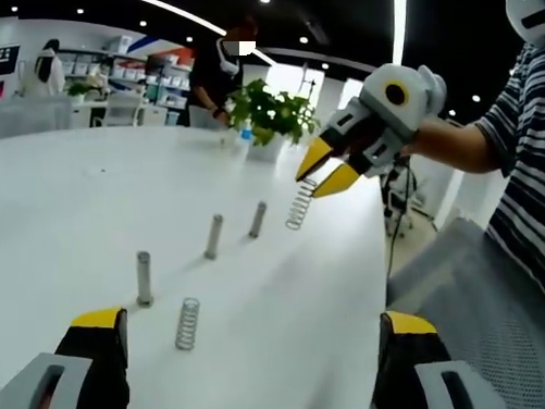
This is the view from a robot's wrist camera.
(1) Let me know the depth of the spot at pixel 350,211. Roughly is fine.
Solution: Roughly 63 cm.
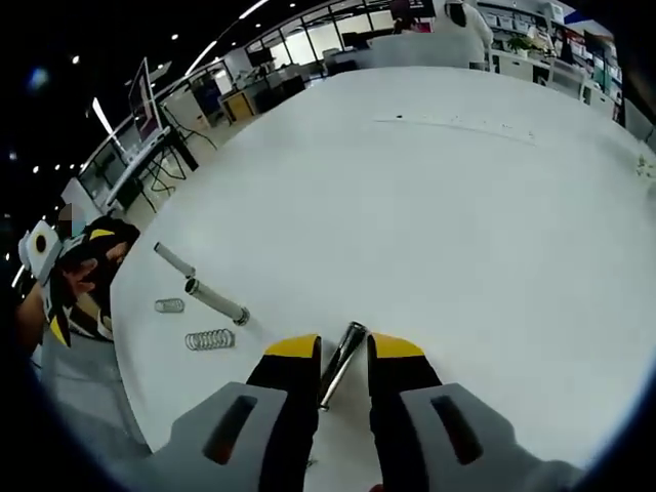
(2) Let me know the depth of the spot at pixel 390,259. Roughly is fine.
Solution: Roughly 15 cm.
